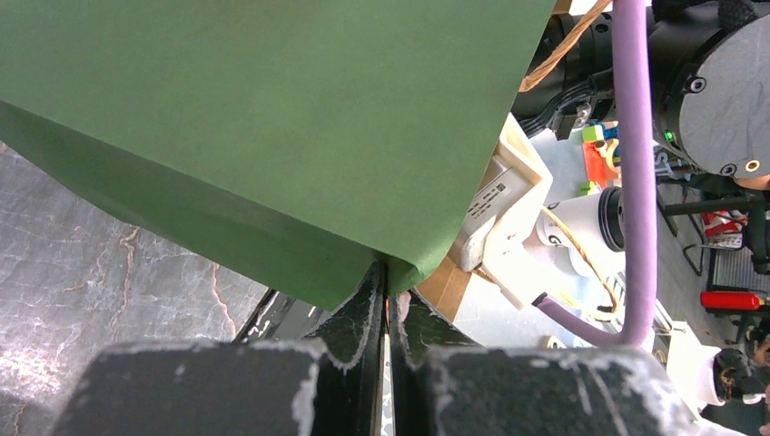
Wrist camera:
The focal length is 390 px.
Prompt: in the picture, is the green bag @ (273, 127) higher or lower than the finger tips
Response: higher

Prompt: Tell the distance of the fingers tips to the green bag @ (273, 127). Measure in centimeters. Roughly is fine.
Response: 6 centimeters

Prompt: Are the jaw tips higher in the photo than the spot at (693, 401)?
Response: yes

